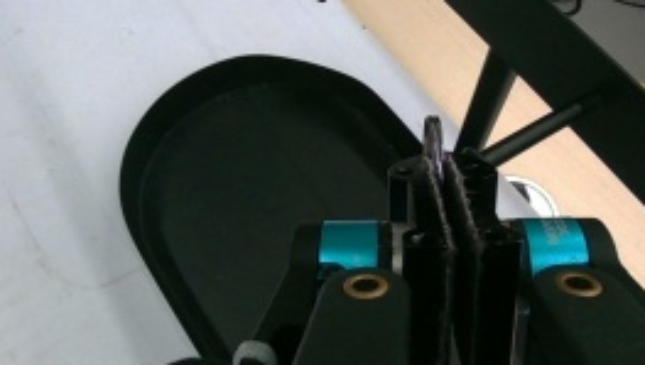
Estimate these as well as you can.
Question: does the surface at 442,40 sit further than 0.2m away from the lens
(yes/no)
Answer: yes

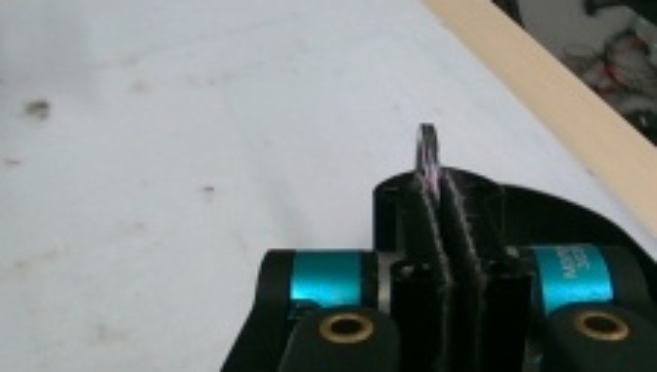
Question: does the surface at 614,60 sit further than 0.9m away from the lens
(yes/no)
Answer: yes

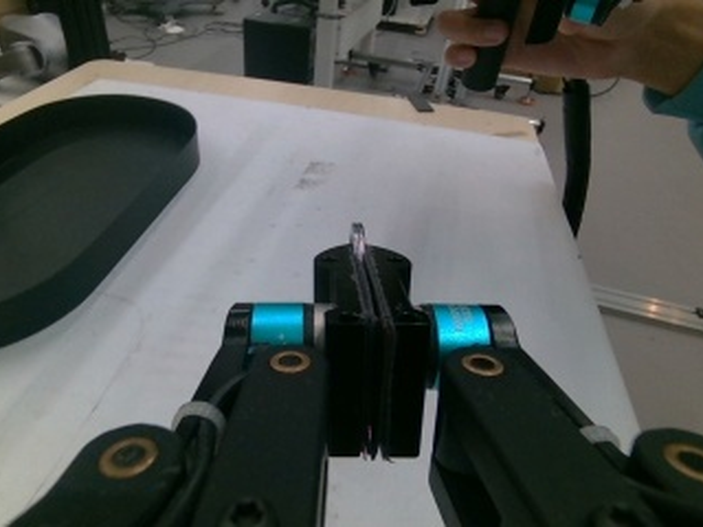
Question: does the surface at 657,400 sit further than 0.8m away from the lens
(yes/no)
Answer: yes

